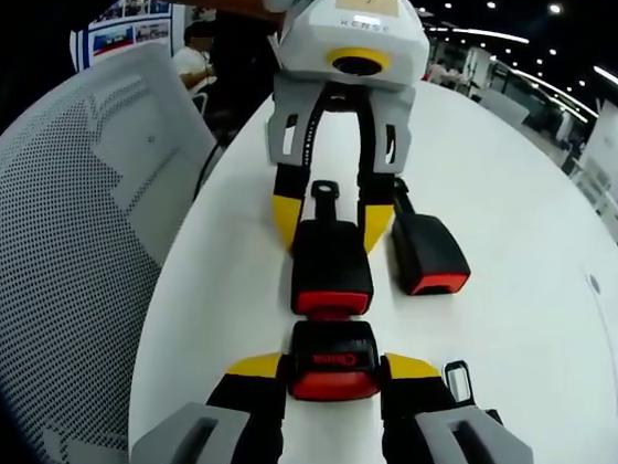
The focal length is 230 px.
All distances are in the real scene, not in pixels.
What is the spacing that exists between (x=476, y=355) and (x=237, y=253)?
21.7 cm

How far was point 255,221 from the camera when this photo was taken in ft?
0.724

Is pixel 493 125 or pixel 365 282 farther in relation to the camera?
pixel 493 125

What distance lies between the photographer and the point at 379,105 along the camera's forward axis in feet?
0.460

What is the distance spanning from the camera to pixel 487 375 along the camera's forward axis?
0.119m

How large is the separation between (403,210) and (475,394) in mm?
185

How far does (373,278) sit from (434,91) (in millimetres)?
1092

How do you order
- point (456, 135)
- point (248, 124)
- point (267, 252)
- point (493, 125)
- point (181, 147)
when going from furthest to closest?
point (493, 125) → point (456, 135) → point (248, 124) → point (181, 147) → point (267, 252)

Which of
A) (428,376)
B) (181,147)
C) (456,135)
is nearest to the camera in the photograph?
(428,376)

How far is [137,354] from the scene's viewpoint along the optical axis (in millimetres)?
125

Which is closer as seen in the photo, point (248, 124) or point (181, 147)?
point (181, 147)

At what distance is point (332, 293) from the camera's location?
0.139 meters

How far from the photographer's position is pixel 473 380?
0.118 metres

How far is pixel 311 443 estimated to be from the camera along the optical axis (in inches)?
3.87

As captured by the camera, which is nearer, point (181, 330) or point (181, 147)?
point (181, 330)

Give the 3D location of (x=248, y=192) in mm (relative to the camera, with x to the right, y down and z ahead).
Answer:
(-66, -43, 251)

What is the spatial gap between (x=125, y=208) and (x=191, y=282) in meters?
0.117

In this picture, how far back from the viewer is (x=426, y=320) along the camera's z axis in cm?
15.6

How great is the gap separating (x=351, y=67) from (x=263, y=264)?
154mm

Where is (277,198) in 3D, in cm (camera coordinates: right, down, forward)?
(-2.3, -2.4, 16.9)

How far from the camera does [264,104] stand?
476mm

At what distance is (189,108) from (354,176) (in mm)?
242

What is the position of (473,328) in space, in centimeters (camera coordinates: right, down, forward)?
(13.7, 8.0, 14.8)
